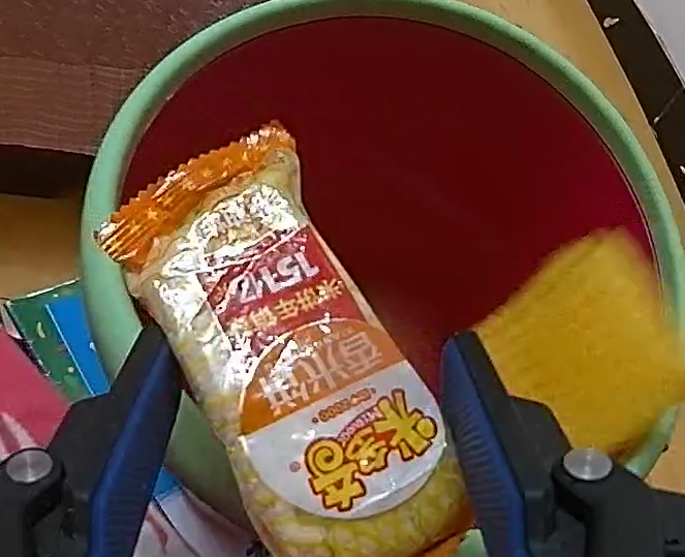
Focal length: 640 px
Does the snack packet at (296, 387) appear closer to the camera than the spot at (366, 79) in this picture? (Y/N)

Y

If I drew a straight line from the spot at (366, 79) to the snack packet at (296, 387), how long would it be in inches? Roughly is fine. Digits only.

9

Find the depth of the spot at (273, 252). Give it in inches. Roughly is fine. Digits only.

5

